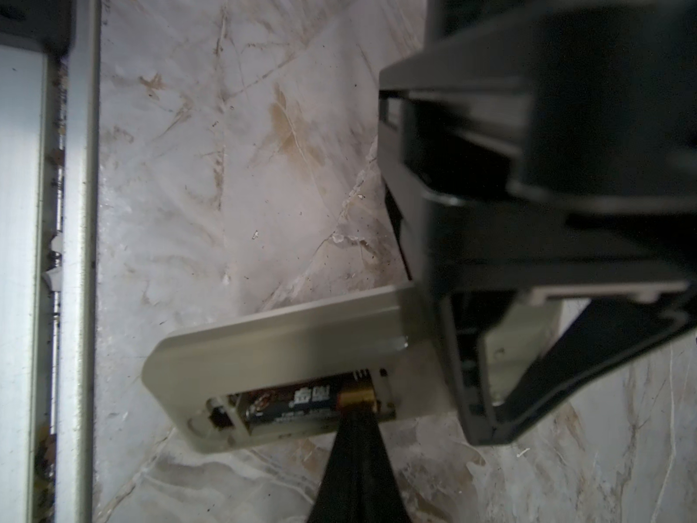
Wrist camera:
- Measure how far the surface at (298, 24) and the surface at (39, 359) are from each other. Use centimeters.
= 24.5
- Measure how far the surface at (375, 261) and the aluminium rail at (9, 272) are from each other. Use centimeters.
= 19.8
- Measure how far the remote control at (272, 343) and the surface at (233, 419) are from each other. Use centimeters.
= 3.5
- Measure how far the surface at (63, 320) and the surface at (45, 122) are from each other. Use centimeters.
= 9.6
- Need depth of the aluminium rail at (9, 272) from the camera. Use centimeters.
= 14.6
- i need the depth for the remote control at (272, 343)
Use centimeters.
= 8.6
